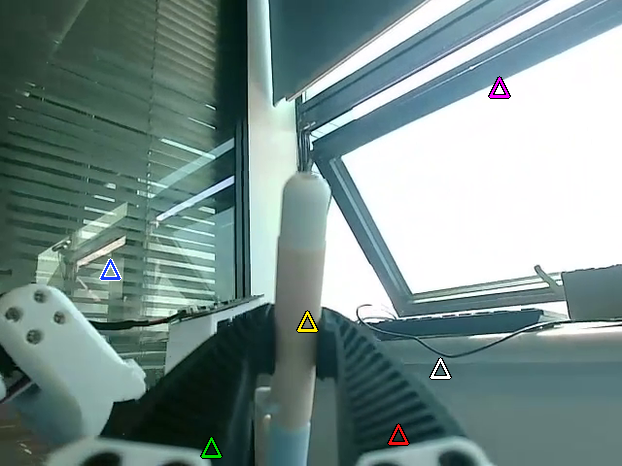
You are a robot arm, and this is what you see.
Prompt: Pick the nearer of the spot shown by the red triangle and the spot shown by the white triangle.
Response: The spot shown by the red triangle

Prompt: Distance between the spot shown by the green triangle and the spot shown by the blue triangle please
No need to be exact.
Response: Approx. 710 millimetres

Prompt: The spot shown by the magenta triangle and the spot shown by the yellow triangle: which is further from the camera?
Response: The spot shown by the magenta triangle

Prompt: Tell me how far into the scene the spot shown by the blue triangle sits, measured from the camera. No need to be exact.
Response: Approx. 708 millimetres

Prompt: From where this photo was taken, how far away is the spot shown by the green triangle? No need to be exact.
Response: Approx. 76 millimetres

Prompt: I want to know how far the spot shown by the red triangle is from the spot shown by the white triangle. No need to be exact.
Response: Approx. 463 millimetres

